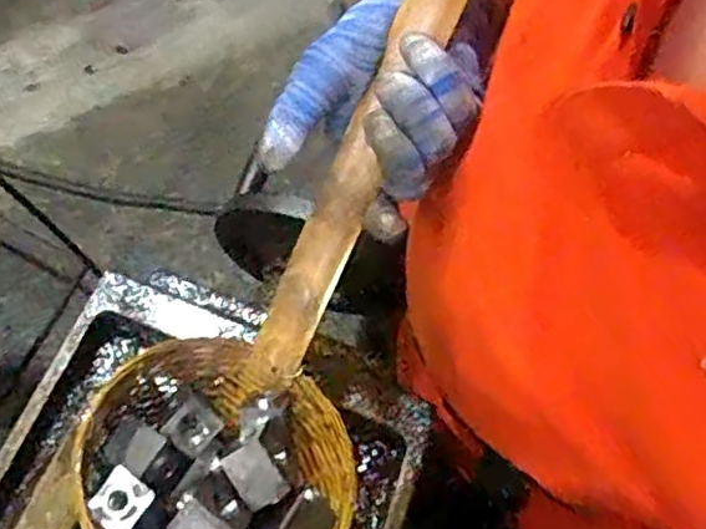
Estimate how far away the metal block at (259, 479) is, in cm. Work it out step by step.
Opposite edges: (239, 446), (278, 503)
Physical span ≈ 3.5 cm
Span in the image = √((278 - 239)² + (503 - 446)²) = 69 px
Focal length ≈ 730 px
Distance = focal length · physical span / span in the image = 730 · 3.5 / 69 = 37.0 cm
